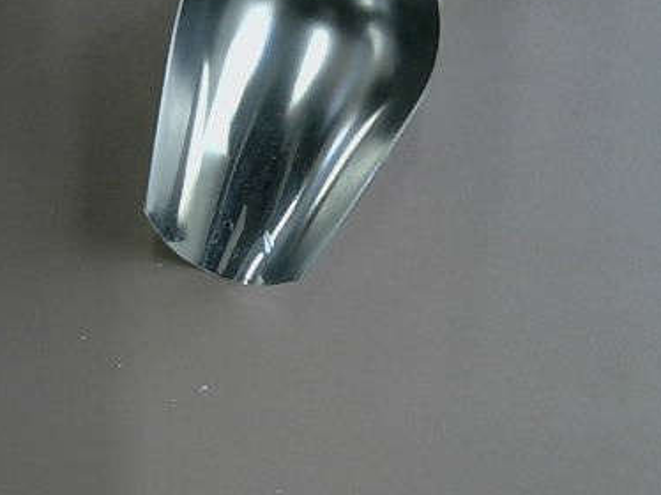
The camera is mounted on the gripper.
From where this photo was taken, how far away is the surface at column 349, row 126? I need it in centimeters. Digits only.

31.6

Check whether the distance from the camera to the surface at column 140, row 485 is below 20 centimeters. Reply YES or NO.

NO

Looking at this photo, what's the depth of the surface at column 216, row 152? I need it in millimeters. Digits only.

314

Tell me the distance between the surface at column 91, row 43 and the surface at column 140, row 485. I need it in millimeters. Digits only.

183

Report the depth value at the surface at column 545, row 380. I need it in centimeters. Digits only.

34.8

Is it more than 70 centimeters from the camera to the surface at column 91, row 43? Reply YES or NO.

NO

